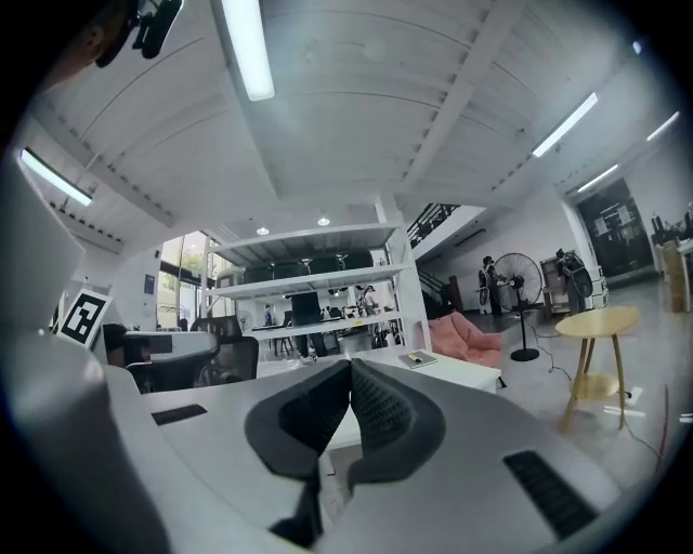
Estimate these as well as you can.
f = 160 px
The distance between the lens and the spot at pixel <462, 196> is 8.5ft.
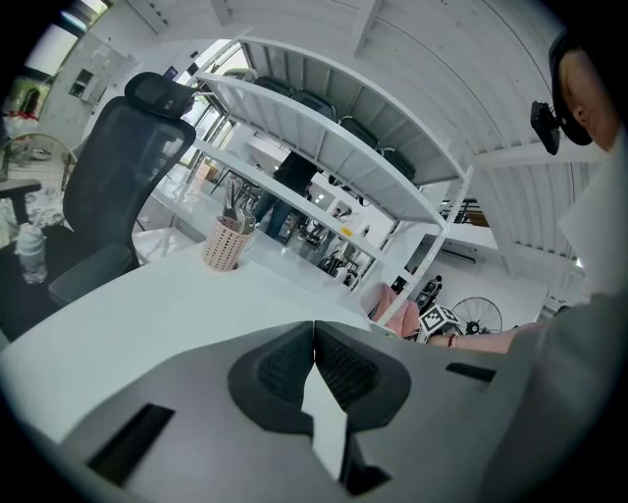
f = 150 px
The distance between the lens and the spot at pixel <419, 220> is 3.4ft.
